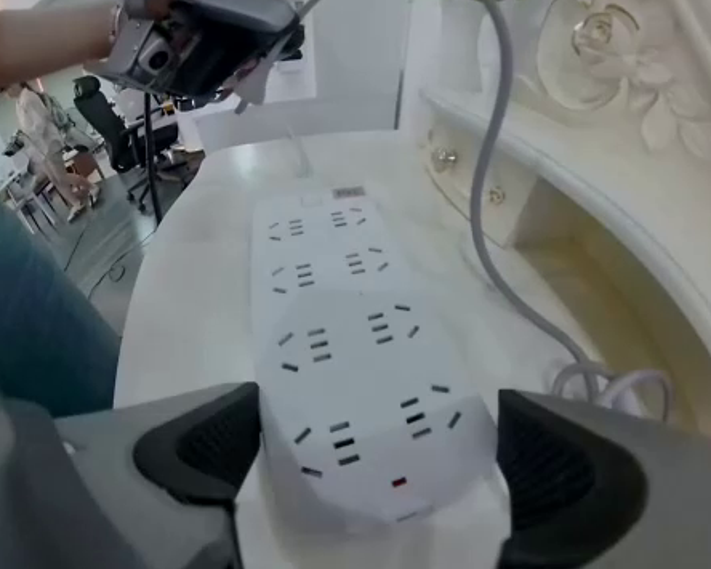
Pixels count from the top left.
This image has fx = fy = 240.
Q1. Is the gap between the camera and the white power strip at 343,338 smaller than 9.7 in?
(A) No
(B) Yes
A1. B

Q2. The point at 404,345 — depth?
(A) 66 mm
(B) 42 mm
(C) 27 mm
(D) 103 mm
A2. D

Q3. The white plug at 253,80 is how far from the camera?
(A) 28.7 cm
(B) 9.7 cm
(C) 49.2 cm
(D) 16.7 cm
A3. D

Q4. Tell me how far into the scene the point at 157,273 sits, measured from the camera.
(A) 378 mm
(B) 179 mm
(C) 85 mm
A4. B

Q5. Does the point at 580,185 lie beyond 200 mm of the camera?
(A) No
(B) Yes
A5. A

